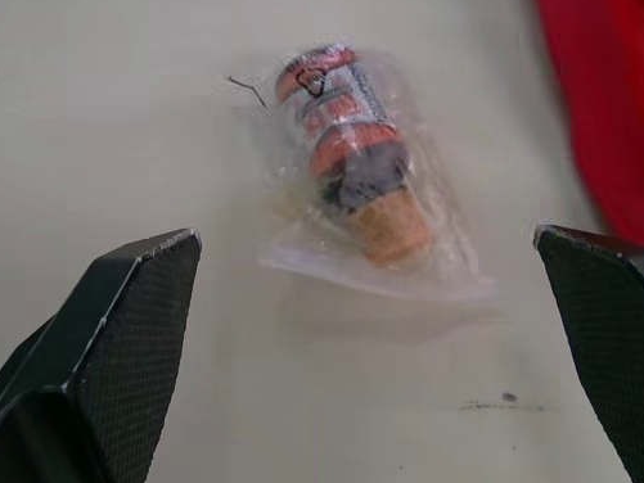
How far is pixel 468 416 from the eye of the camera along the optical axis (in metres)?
0.12

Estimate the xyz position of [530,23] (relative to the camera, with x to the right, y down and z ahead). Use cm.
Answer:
(7.5, -7.9, 17.8)

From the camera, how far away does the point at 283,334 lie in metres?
0.12

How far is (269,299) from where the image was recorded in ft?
0.41

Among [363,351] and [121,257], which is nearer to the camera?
[121,257]

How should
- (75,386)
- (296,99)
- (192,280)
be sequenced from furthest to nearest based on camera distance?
(296,99) > (192,280) > (75,386)

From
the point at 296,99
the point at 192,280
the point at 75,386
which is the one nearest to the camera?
the point at 75,386

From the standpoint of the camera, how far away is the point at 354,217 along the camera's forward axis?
13.5 cm

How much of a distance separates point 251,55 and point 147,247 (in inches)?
3.65

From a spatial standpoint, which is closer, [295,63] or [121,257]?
[121,257]

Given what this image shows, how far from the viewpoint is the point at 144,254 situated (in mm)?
76

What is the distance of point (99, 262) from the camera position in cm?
7.4

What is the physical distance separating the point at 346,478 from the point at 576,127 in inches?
5.05

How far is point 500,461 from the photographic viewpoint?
0.12 m

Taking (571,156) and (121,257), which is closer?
(121,257)

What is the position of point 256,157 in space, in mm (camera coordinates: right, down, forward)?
(-19, -24, 141)

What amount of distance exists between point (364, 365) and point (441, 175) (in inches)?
2.38

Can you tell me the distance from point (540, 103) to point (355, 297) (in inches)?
3.70

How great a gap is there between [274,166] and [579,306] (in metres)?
0.09

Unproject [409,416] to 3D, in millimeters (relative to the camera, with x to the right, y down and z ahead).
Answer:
(21, 41, 121)

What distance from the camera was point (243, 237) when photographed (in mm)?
131

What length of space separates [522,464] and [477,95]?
0.11m

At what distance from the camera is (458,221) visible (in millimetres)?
143
